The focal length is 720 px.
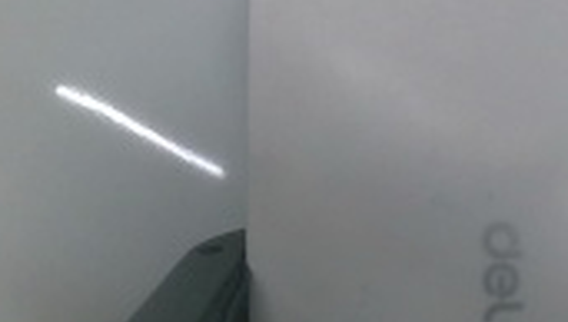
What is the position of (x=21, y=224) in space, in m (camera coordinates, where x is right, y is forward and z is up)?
(-0.043, 0.130, -0.011)

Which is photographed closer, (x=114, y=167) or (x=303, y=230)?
(x=303, y=230)

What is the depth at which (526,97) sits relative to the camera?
8.0cm

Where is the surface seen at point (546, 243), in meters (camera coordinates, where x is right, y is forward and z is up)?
(0.029, 0.077, -0.009)

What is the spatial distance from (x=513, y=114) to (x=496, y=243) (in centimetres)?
1.5

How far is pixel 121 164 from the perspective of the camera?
0.416 ft

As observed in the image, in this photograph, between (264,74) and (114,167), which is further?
(114,167)

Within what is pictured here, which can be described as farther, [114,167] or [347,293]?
[114,167]

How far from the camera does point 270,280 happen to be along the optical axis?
0.276ft

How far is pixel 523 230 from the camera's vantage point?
3.06 inches

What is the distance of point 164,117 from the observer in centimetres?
12.6

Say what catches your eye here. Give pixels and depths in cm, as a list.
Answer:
- white eraser (496, 217): 7.8 cm

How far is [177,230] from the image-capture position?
0.123m

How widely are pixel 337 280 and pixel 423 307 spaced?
0.034ft

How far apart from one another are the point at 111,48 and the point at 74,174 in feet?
0.072

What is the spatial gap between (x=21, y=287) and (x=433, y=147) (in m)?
0.080

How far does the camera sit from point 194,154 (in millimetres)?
124

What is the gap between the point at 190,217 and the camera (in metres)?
0.123
